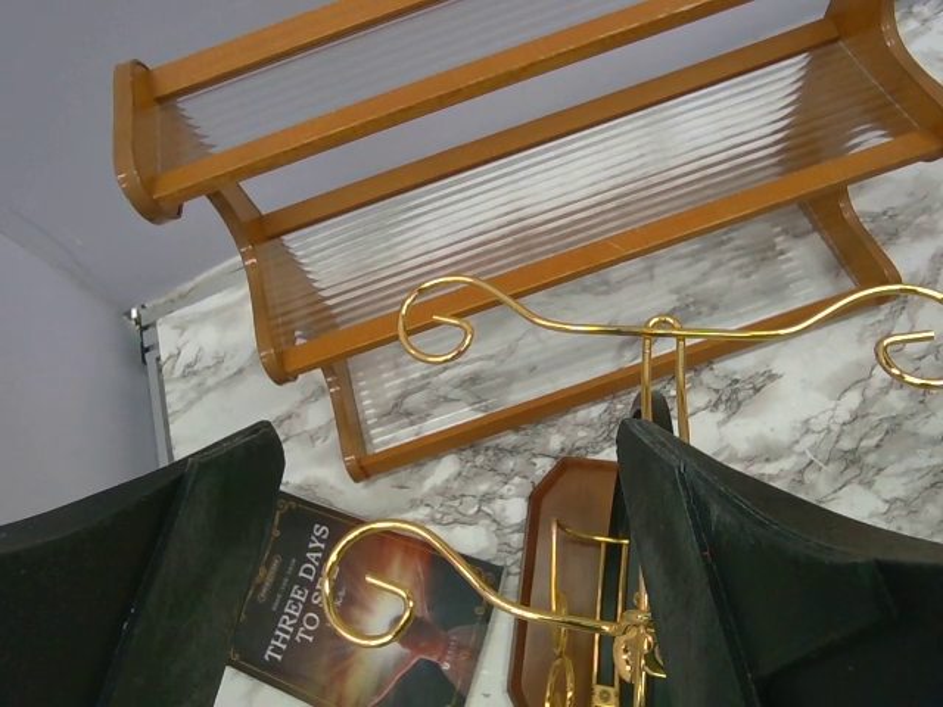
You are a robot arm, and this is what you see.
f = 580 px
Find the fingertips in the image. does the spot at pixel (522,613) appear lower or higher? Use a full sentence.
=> The spot at pixel (522,613) is lower in the image.
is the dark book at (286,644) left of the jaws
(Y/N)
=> Y
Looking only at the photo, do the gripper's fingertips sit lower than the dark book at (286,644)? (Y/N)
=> N.
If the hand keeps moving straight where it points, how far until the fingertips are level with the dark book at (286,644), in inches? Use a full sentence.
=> The remaining forward travel before the fingers are even with the dark book at (286,644) is 1.6 in.
